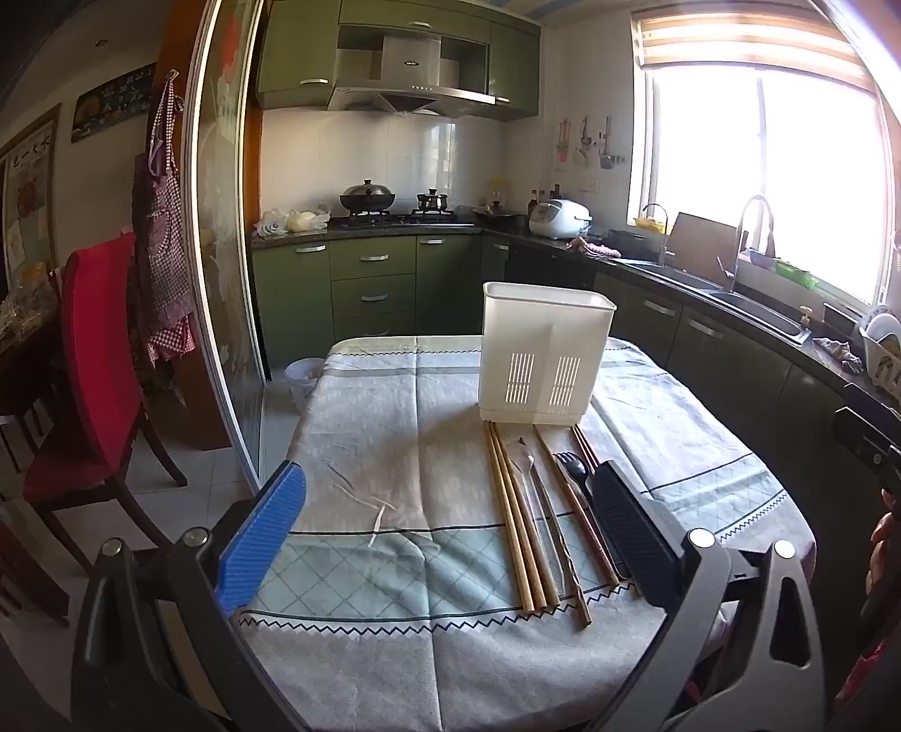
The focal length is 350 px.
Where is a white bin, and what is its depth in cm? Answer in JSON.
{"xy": [542, 337], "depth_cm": 35.8}
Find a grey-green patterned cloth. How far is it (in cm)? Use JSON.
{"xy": [386, 616], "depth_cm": 20.2}
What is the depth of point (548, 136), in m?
1.858
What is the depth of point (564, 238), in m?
1.619
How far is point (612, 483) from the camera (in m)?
0.087
